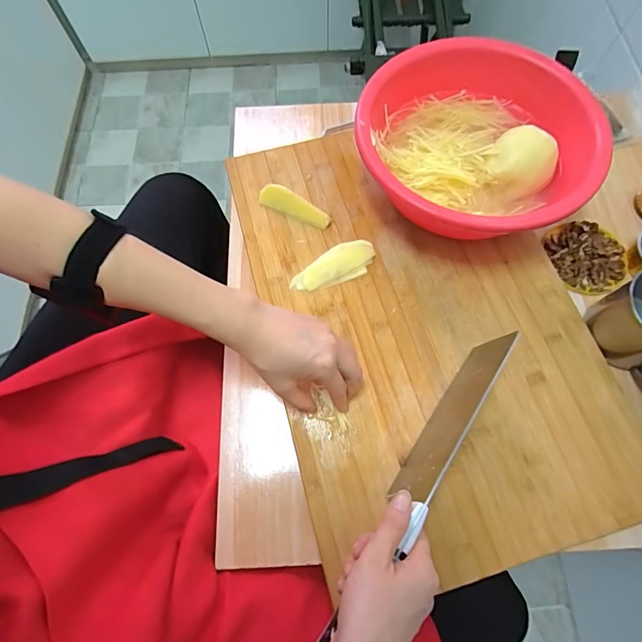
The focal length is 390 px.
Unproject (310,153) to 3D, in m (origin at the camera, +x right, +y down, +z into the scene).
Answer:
(-0.014, -0.224, 0.521)

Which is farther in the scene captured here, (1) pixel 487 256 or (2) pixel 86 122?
(2) pixel 86 122

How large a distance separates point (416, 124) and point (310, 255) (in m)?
0.226

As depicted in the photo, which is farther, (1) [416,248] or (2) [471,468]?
(1) [416,248]

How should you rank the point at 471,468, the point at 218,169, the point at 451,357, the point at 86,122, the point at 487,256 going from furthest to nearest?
the point at 86,122 > the point at 218,169 > the point at 487,256 > the point at 451,357 > the point at 471,468

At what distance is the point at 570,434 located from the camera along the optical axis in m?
0.403

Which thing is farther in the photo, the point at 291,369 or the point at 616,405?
the point at 616,405

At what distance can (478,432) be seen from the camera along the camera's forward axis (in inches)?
15.73

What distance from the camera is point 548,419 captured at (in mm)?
408

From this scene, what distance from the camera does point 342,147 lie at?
0.522 meters

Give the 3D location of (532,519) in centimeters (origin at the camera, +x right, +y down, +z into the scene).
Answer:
(20.3, 19.1, 37.5)

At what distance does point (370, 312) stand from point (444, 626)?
0.351 m

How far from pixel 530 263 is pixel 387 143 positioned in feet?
0.751

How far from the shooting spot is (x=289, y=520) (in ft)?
1.292

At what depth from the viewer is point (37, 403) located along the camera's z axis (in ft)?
1.219

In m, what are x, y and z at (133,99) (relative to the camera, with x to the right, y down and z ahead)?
(-0.651, -0.771, 1.361)

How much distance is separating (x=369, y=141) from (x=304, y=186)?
11.9 cm

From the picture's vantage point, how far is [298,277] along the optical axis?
17.83 inches

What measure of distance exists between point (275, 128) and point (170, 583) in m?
0.573

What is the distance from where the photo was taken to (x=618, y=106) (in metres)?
0.581

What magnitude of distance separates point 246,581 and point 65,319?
1.060ft

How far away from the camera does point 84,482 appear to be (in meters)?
0.325

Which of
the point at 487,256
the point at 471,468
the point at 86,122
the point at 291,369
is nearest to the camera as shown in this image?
the point at 291,369
